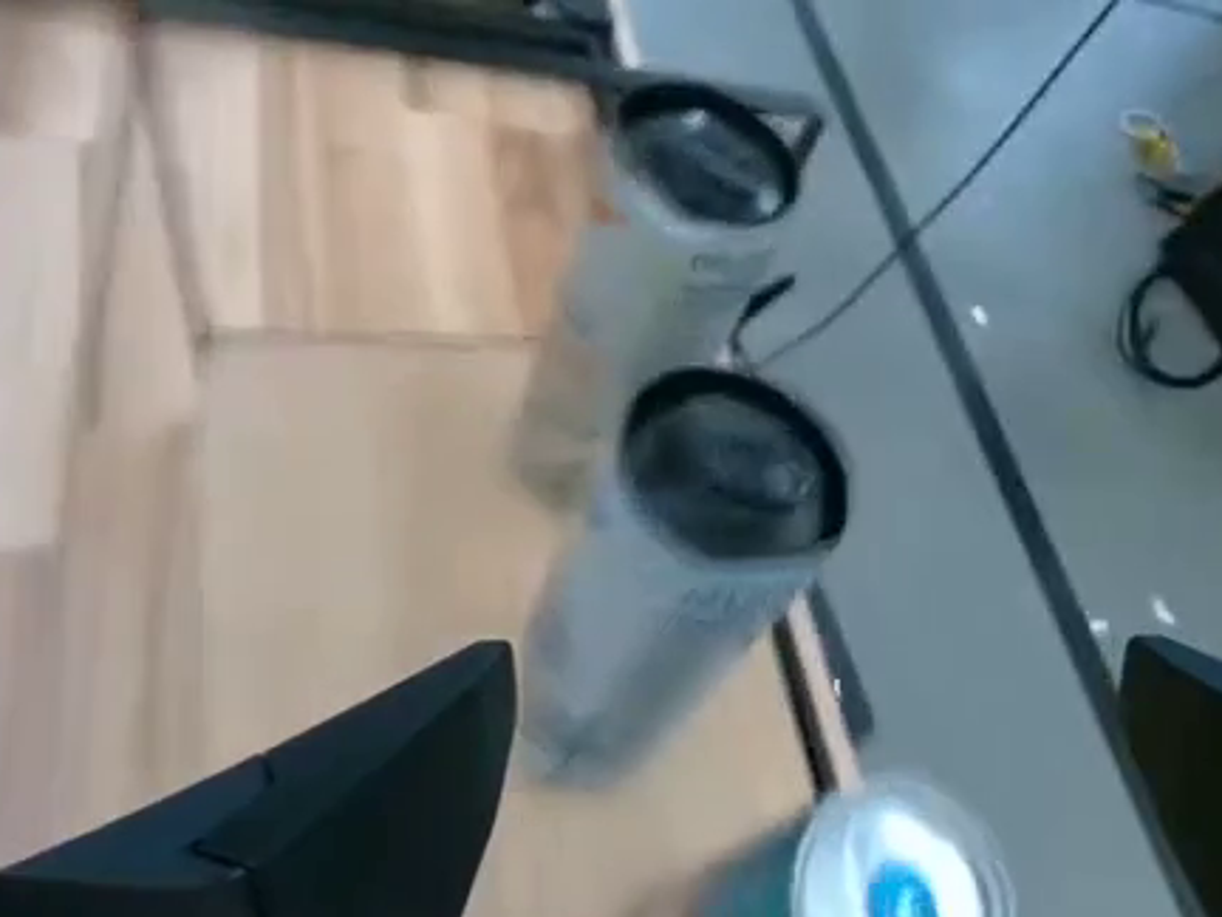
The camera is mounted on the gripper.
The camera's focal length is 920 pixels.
The width across the can at (702,547) works out to 2 inches.
The can at (702,547) is at a depth of 7 inches.
